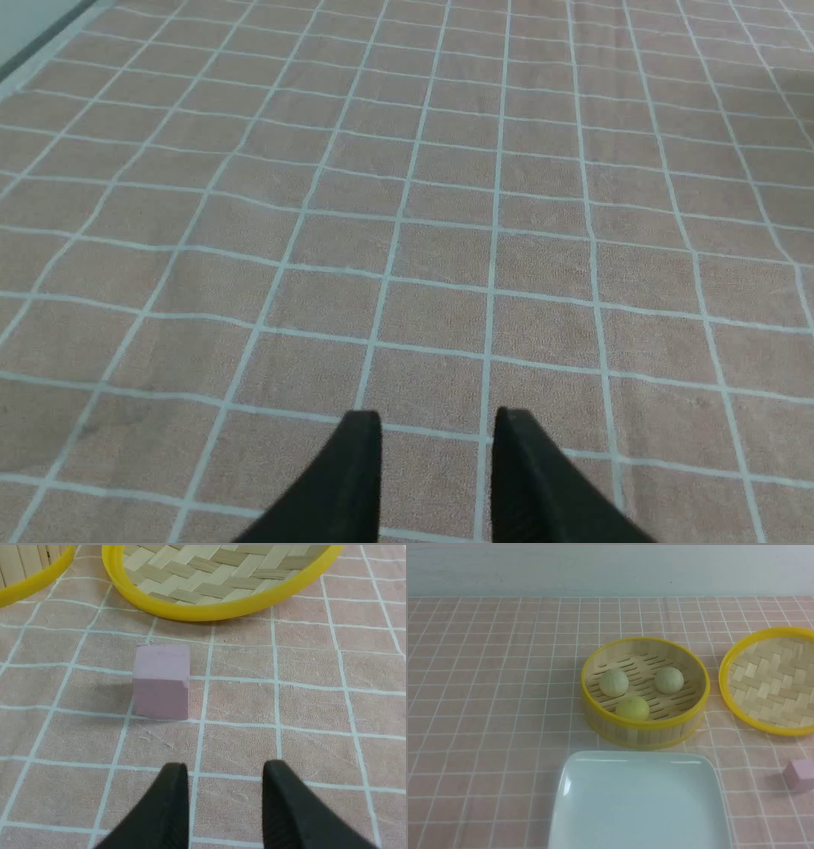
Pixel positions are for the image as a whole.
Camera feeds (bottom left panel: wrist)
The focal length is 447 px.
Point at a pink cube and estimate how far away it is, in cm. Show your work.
Position in the image: (162, 681)
Edge pixels: (160, 719), (161, 644)
Span in the image = sqrt((161 - 160)^2 + (719 - 644)^2) = 75 px
Actual span: about 4.8 cm
Distance = focal length * actual span / span in the image = 447 * 4.8 / 75 = 28.6 cm
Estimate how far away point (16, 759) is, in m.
0.260
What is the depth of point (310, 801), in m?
0.092
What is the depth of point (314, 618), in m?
0.372
